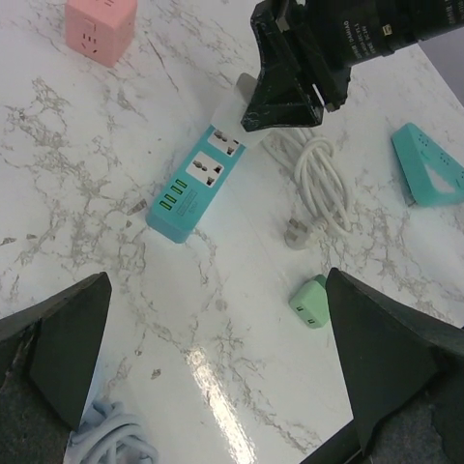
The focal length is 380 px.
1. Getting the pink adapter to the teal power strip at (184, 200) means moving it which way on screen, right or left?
right
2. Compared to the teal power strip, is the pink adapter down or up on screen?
up
